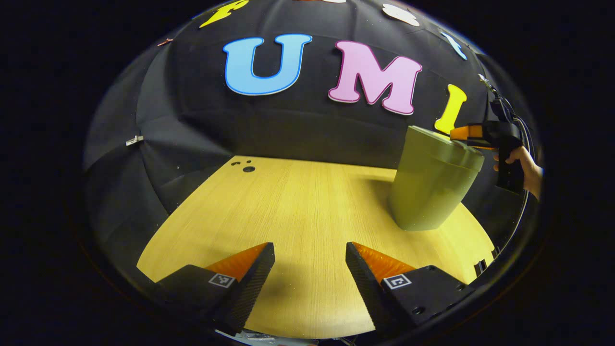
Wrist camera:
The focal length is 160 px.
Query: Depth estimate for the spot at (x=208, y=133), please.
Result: 22.6 in
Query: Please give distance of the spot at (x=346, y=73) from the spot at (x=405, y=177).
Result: 17.0 in
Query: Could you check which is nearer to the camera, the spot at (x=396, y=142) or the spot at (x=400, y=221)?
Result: the spot at (x=400, y=221)
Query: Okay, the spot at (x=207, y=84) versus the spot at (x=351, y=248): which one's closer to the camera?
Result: the spot at (x=351, y=248)
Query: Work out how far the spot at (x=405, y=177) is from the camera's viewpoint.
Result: 14.5 in
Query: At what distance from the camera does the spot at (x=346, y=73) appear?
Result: 16.1 in
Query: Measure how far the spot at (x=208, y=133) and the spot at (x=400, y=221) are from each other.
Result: 32.8 in
